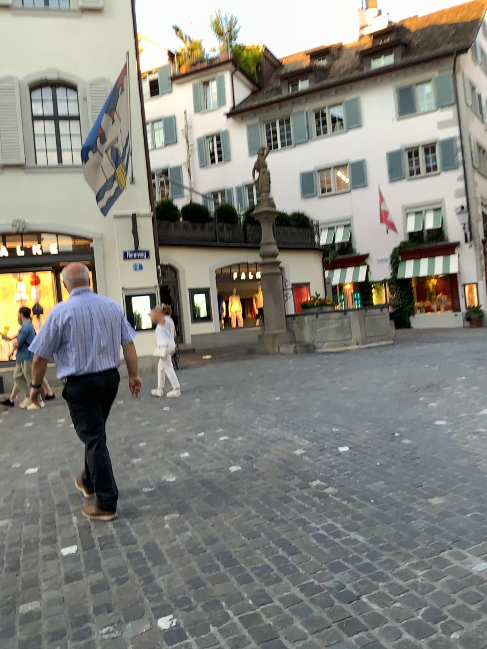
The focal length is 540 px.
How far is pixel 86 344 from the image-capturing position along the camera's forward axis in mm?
3525

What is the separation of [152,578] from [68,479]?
2025 millimetres

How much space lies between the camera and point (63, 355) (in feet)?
11.6

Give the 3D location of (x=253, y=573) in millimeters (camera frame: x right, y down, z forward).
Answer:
(56, 1269, 2682)

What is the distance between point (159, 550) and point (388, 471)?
1.79 metres

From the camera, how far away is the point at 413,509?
324cm

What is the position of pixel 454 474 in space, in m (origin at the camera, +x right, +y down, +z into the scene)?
(1.48, 1.10, 3.79)

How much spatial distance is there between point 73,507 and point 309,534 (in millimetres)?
1777

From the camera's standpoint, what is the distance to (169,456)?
4805mm

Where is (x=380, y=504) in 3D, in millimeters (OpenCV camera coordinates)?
(857, 1161, 3352)

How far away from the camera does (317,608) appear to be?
2.36 meters

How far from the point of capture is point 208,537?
3104 millimetres

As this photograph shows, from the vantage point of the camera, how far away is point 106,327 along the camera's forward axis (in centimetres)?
358

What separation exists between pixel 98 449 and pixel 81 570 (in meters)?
0.84

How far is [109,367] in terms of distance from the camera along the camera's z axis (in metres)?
3.58

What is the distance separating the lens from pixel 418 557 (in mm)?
2676
